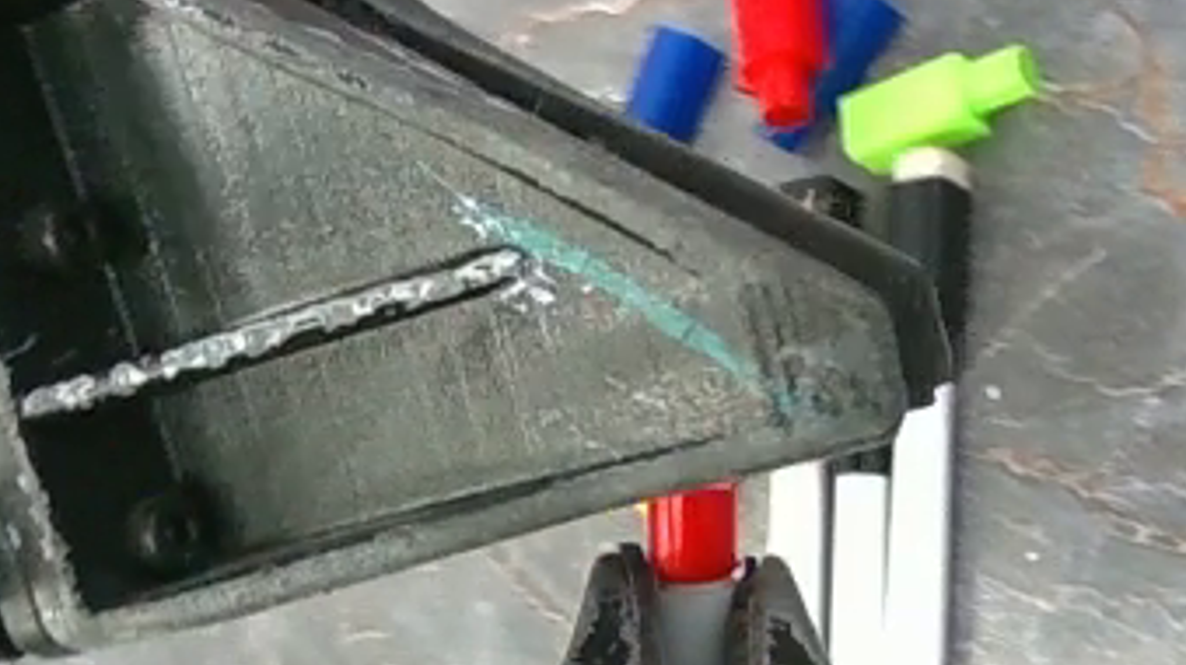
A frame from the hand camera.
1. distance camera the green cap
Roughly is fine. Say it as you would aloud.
twenty-four centimetres
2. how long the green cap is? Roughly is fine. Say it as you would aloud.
four centimetres
